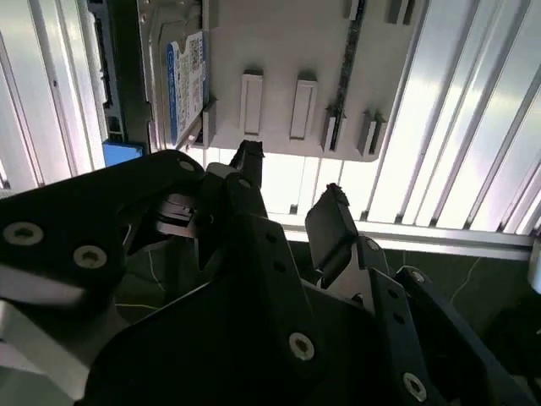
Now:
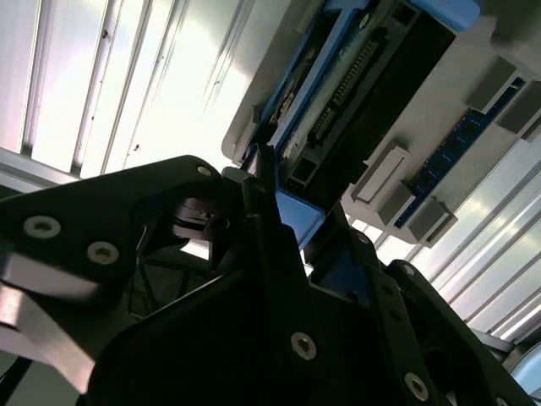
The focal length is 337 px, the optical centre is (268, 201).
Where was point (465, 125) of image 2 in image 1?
[351, 36]
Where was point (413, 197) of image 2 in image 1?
[334, 118]
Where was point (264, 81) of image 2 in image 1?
hidden
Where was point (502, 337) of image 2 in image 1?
[518, 231]
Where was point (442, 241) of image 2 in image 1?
[400, 151]
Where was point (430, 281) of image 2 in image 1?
[410, 193]
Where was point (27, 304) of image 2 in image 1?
on the gripper
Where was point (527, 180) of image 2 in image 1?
[454, 63]
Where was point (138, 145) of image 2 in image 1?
hidden
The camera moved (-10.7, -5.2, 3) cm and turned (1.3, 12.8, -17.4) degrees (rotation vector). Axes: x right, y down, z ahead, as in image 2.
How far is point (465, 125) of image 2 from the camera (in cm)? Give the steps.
Same point in image 1: (351, 36)
Lens distortion: small
Without the rotation = (351, 36) rotated by (-1.3, -12.8, 17.4) degrees = (316, 72)
Shift in x = 316 − 465 = -149 px
Pixels from centre = 316 − 268 = 48 px
Depth = (focal length × move right − pixels from centre × move ahead) / shift = (337 × (-10.7) − 48 × 3) / (-149) = (-3605.9 − 144) / (-149) = -3749.9 / (-149) = 25.2 cm
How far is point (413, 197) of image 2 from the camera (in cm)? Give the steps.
Same point in image 1: (334, 118)
Lens distortion: small
Without the rotation = (334, 118) rotated by (-1.3, -12.8, 17.4) degrees = (279, 140)
Shift in x = 279 − 413 = -134 px
Pixels from centre = 279 − 268 = 11 px
Depth = (focal length × move right − pixels from centre × move ahead) / shift = (337 × (-10.7) − 11 × 3) / (-134) = (-3605.9 − 33) / (-134) = -3638.9 / (-134) = 27.2 cm
